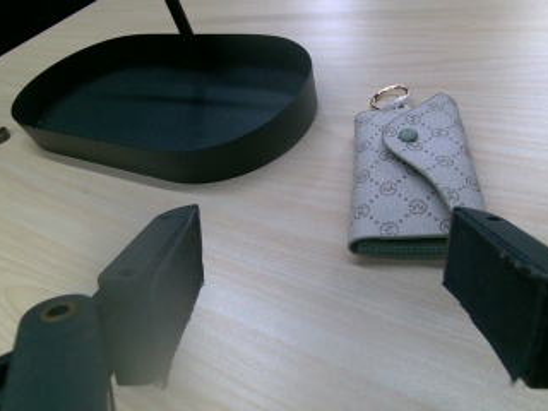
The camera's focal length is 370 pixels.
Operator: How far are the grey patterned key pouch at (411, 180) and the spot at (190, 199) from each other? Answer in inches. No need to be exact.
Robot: 6 inches
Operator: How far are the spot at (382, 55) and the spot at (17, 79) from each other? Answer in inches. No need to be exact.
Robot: 17 inches
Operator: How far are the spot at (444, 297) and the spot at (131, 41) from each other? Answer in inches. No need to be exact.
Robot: 15 inches
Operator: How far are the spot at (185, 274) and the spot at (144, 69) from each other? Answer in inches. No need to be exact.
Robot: 15 inches
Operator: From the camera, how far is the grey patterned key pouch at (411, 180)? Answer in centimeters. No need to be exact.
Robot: 19 centimeters
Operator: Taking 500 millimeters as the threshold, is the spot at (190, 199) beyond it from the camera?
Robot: no
